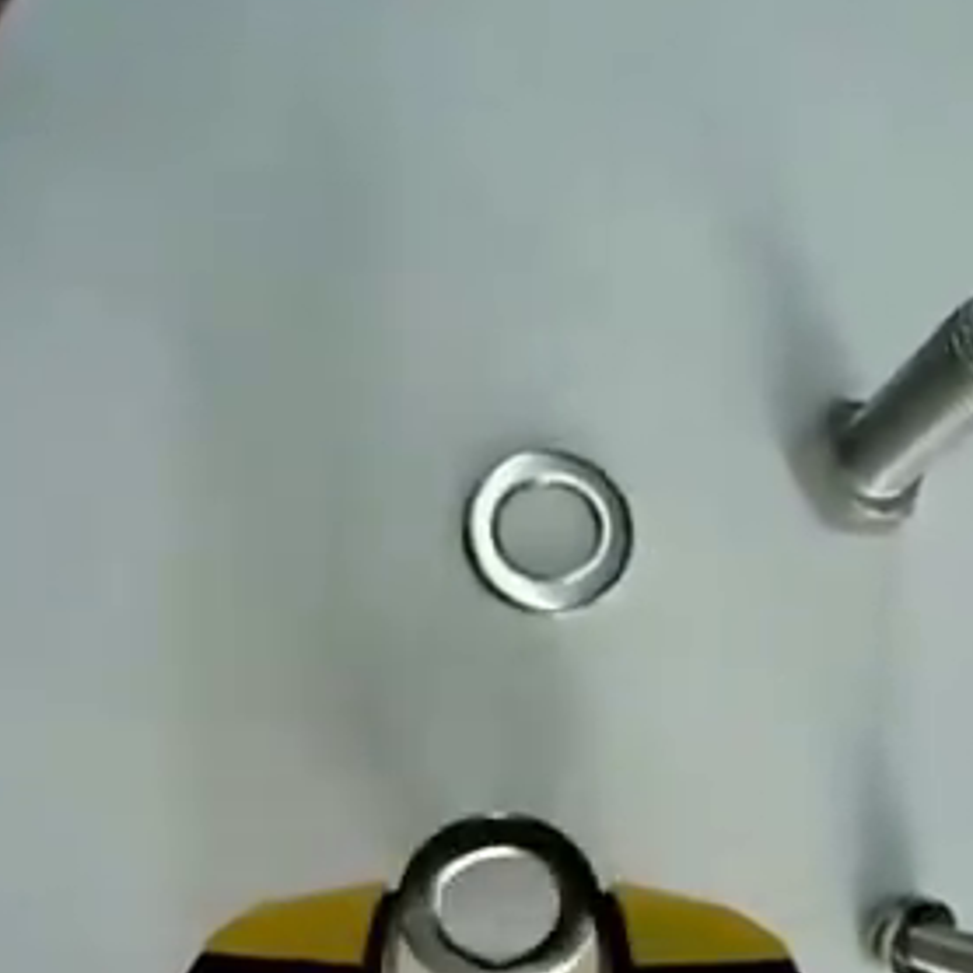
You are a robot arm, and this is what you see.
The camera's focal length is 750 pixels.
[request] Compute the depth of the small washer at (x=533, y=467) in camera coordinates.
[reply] Somewhere near 15.9 cm.
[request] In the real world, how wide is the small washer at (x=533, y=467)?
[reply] Probably around 3.4 cm.
